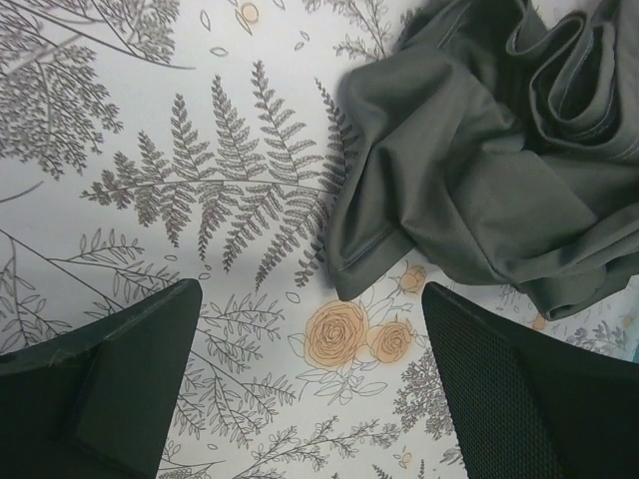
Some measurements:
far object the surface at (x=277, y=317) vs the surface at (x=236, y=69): surface at (x=277, y=317)
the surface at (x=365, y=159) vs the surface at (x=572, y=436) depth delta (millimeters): 122
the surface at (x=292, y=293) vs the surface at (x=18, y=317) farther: surface at (x=292, y=293)
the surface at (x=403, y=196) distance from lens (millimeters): 186
